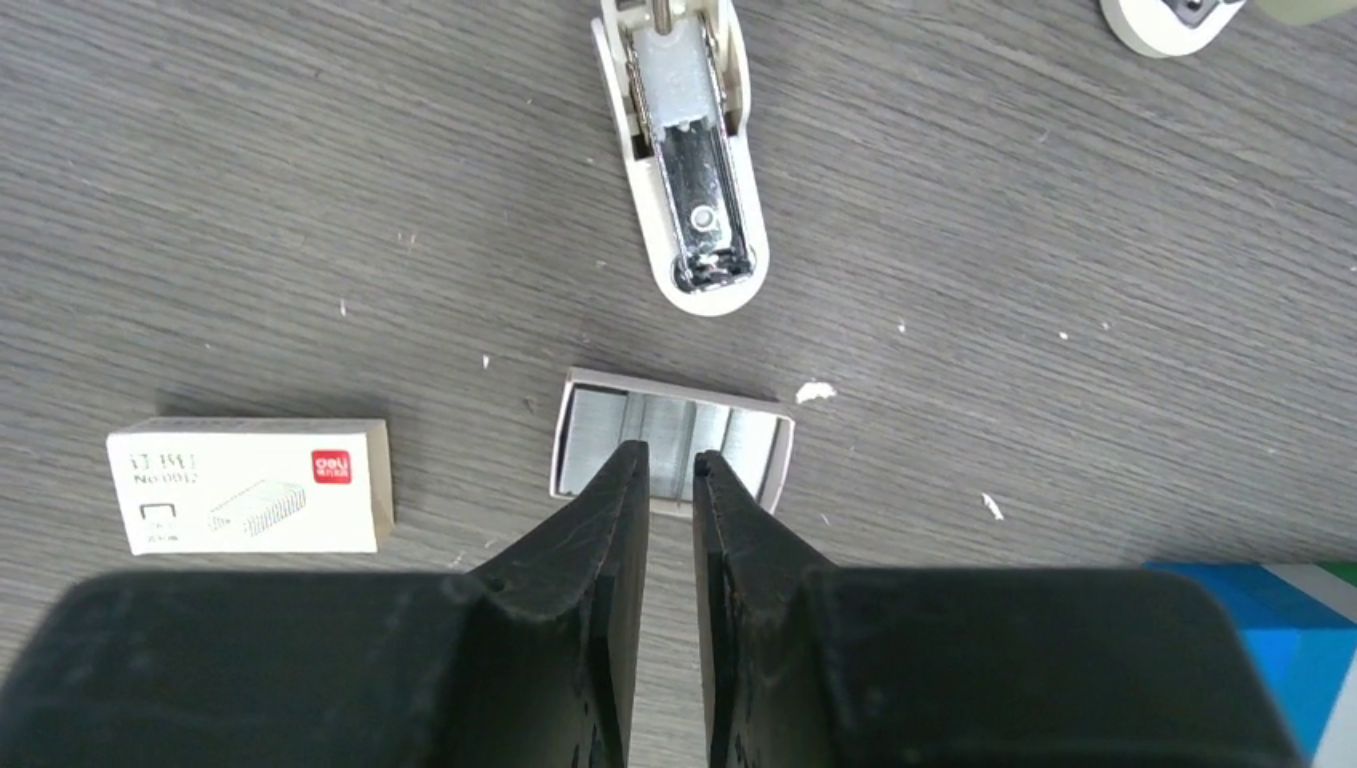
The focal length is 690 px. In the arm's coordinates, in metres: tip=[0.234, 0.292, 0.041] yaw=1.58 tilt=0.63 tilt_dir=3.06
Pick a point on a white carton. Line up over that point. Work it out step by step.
White carton: at (232, 484)
Spot straight below the gripper: (663, 433)
Offset right in the picture: about -0.098 m
Offset up in the picture: about -0.007 m
Picture right, in the arm's axes = (cos(yaw), sin(yaw)) = (cos(1.58), sin(1.58)) = (-0.009, 1.000)
Picture up, in the arm's axes = (-sin(yaw), cos(yaw)) = (-1.000, -0.009)
Move = offset right * picture right + offset up * picture up = -0.098 * (-0.009, 1.000) + (-0.007) * (-1.000, -0.009) = (0.008, -0.098) m
Goal = tip + move = (0.234, 0.292) + (0.008, -0.098) = (0.242, 0.194) m
Length of the move = sqrt(0.008^2 + (-0.098)^2) = 0.098 m
Lined up before the move (within 0.02 m)? 0.098 >= 0.02, so no
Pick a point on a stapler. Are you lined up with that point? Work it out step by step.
Stapler: at (671, 40)
Spot straight below the gripper: (663, 433)
Offset right in the picture: about 0.001 m
Offset up in the picture: about 0.085 m
Picture right, in the arm's axes = (cos(yaw), sin(yaw)) = (cos(1.58), sin(1.58)) = (-0.009, 1.000)
Picture up, in the arm's axes = (-sin(yaw), cos(yaw)) = (-1.000, -0.009)
Move = offset right * picture right + offset up * picture up = 0.001 * (-0.009, 1.000) + 0.085 * (-1.000, -0.009) = (-0.085, 0.000) m
Goal = tip + move = (0.234, 0.292) + (-0.085, 0.000) = (0.149, 0.292) m
Length of the move = sqrt((-0.085)^2 + 0.000^2) = 0.085 m
Lined up (within 0.02 m)? 0.085 >= 0.02, so no
